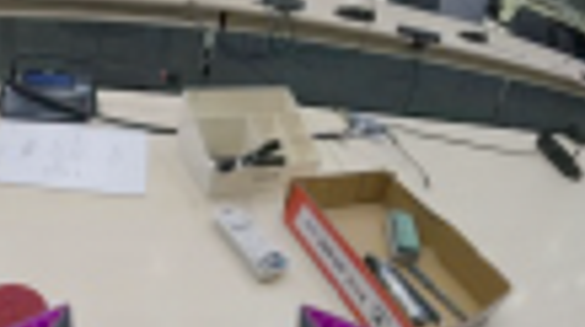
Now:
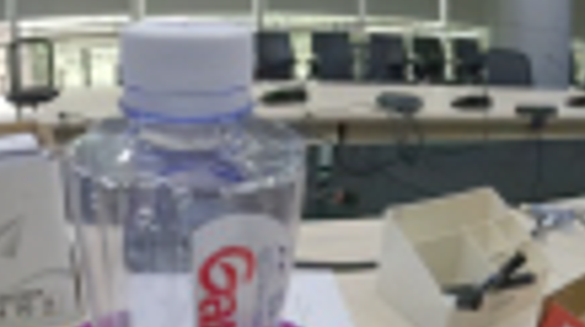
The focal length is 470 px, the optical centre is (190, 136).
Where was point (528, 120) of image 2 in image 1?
[409, 41]
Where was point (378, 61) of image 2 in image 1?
out of view
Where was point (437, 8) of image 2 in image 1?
out of view
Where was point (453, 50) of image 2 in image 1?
out of view
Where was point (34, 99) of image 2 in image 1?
out of view
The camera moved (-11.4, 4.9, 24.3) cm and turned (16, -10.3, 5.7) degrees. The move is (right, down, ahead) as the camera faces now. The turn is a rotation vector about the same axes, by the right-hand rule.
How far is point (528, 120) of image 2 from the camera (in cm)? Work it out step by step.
Match in image 1: (409, 41)
Lens distortion: too large to triangulate
Estimated depth ≈ 171.6 cm
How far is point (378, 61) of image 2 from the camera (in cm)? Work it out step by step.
Match in image 1: out of view, so can't triangulate
Estimated depth ≈ 519.8 cm
